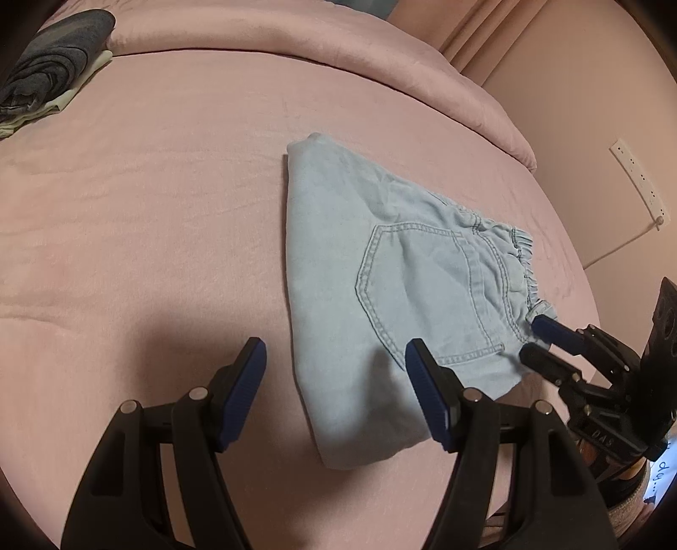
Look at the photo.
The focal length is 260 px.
The camera's distance to pixel (292, 64) comes out to 30.7 cm.
The estimated distance from pixel (343, 348) to pixel (383, 280) is 5.1 cm.
In camera coordinates, pixel (417, 212) has a depth of 19.9 cm.
